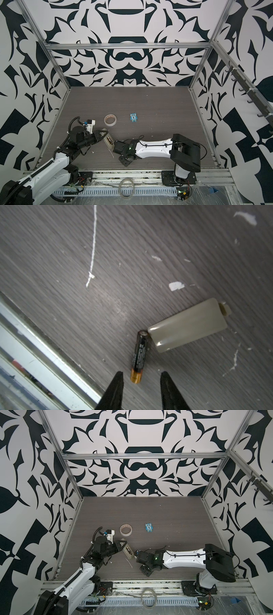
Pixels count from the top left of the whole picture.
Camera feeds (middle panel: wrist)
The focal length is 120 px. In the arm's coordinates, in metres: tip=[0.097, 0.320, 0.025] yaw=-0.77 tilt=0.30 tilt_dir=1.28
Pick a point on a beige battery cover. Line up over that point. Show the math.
Beige battery cover: at (189, 324)
Going straight down, the gripper lands at: (142, 371)
Gap right in the image: about 0.037 m
Gap up in the image: about 0.040 m
Image right, in the arm's axes = (cos(yaw), sin(yaw)) = (cos(-0.77), sin(-0.77)) = (0.718, -0.696)
Image up, in the arm's axes = (-sin(yaw), cos(yaw)) = (0.696, 0.718)
Move = gap right * image right + gap up * image up = 0.037 * (0.718, -0.696) + 0.040 * (0.696, 0.718) = (0.054, 0.003) m
Target = tip + move = (0.097, 0.320) + (0.054, 0.003) = (0.151, 0.323) m
Distance to move = sqrt(0.054^2 + 0.003^2) = 0.054 m
Already lined up (within 0.02 m)? 0.054 >= 0.02, so no
